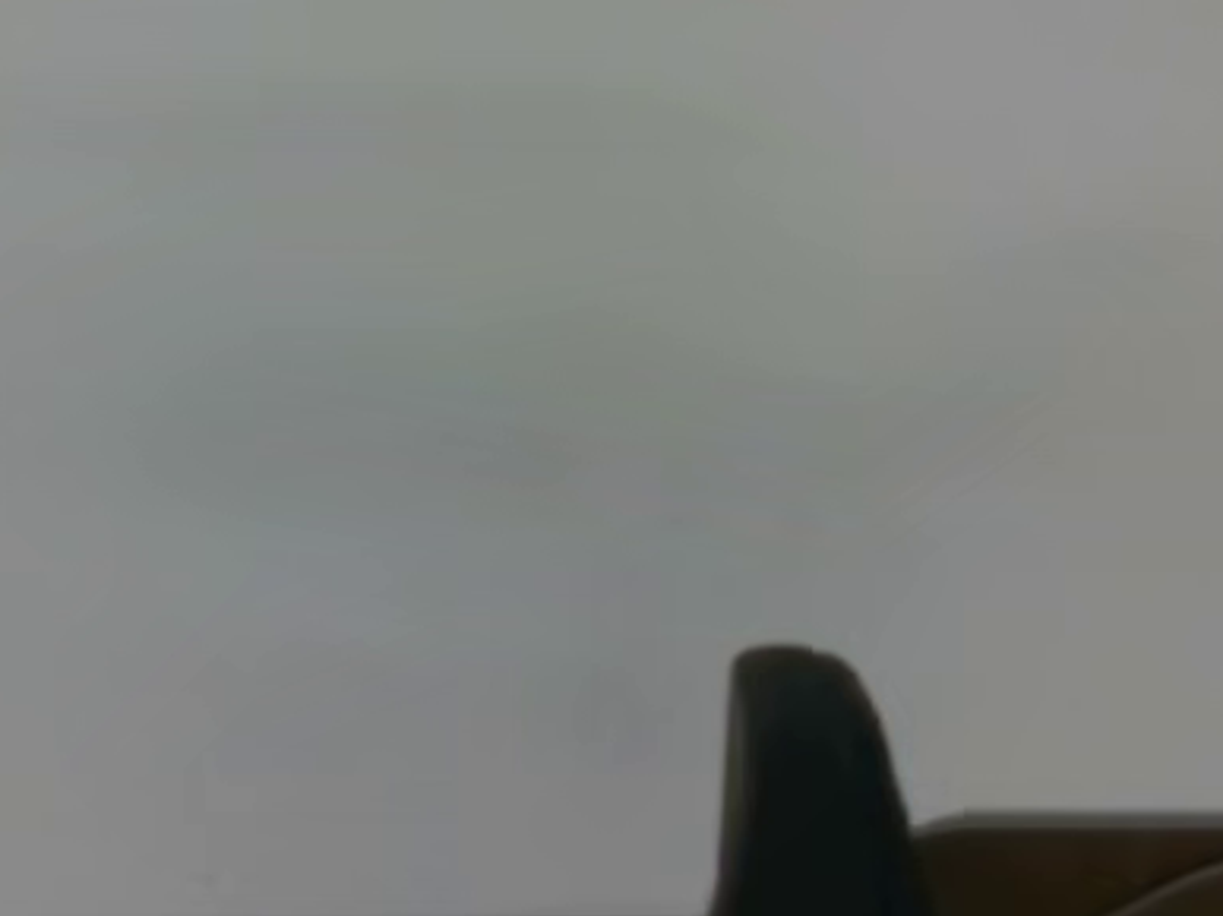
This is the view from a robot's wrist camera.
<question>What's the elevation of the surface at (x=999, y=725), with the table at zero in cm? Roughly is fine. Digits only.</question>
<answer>0</answer>
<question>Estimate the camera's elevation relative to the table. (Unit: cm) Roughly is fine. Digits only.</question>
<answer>47</answer>
